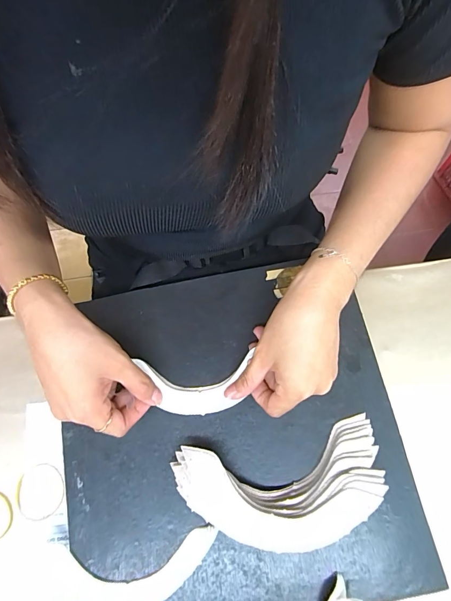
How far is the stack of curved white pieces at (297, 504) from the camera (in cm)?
29.3
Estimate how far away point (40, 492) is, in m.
0.33
